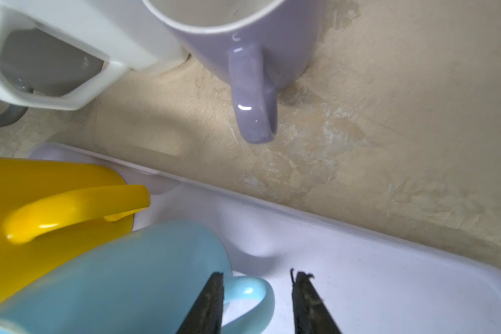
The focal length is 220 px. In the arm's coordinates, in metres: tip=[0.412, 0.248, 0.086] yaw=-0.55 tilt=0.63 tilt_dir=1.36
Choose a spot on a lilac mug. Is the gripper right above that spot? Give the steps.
Lilac mug: at (225, 27)
Going straight down, the gripper lands at: (277, 249)
Error right in the image ≈ -0.006 m
Error up in the image ≈ 0.095 m
Image right, in the arm's axes = (cos(yaw), sin(yaw)) = (cos(-0.55), sin(-0.55)) = (0.853, -0.523)
Image up, in the arm's axes = (-sin(yaw), cos(yaw)) = (0.523, 0.853)
Move = error right * image right + error up * image up = -0.006 * (0.853, -0.523) + 0.095 * (0.523, 0.853) = (0.045, 0.084) m
Target = tip + move = (0.412, 0.248) + (0.045, 0.084) = (0.457, 0.332) m
Length of the move = sqrt(0.045^2 + 0.084^2) = 0.095 m
Lined up (within 0.02 m)? 0.095 >= 0.02, so no
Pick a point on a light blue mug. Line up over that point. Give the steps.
Light blue mug: at (105, 309)
Going straight down, the gripper lands at: (277, 249)
Error right in the image ≈ -0.051 m
Error up in the image ≈ -0.002 m
Image right, in the arm's axes = (cos(yaw), sin(yaw)) = (cos(-0.55), sin(-0.55)) = (0.853, -0.523)
Image up, in the arm's axes = (-sin(yaw), cos(yaw)) = (0.523, 0.853)
Move = error right * image right + error up * image up = -0.051 * (0.853, -0.523) + (-0.002) * (0.523, 0.853) = (-0.045, 0.025) m
Target = tip + move = (0.412, 0.248) + (-0.045, 0.025) = (0.367, 0.273) m
Length of the move = sqrt((-0.045)^2 + 0.025^2) = 0.051 m
Lined up to begin with (within 0.02 m)? 0.051 >= 0.02, so no
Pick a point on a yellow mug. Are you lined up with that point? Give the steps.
Yellow mug: at (28, 212)
Going straight down, the gripper lands at: (277, 249)
Error right in the image ≈ -0.105 m
Error up in the image ≈ 0.030 m
Image right, in the arm's axes = (cos(yaw), sin(yaw)) = (cos(-0.55), sin(-0.55)) = (0.853, -0.523)
Image up, in the arm's axes = (-sin(yaw), cos(yaw)) = (0.523, 0.853)
Move = error right * image right + error up * image up = -0.105 * (0.853, -0.523) + 0.030 * (0.523, 0.853) = (-0.074, 0.081) m
Target = tip + move = (0.412, 0.248) + (-0.074, 0.081) = (0.338, 0.329) m
Length of the move = sqrt((-0.074)^2 + 0.081^2) = 0.110 m
Lined up (within 0.02 m)? 0.110 >= 0.02, so no
